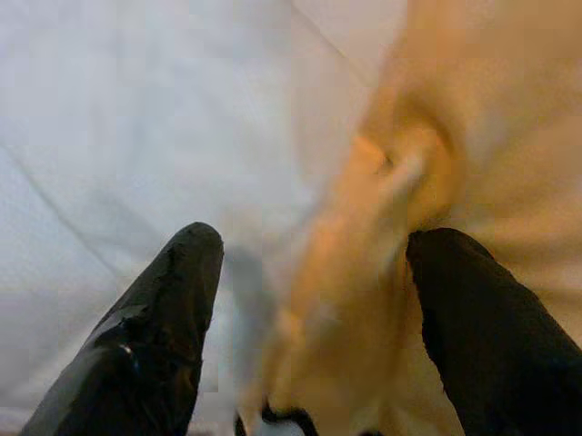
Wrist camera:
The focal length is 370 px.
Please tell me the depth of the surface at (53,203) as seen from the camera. 12.3 centimeters.
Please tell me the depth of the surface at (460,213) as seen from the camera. 9.3 centimeters.
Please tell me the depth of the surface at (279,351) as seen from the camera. 10.8 centimeters.
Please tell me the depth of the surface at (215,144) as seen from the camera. 12.2 centimeters.
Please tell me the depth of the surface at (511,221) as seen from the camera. 9.1 centimeters.
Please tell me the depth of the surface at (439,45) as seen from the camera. 8.4 centimeters.
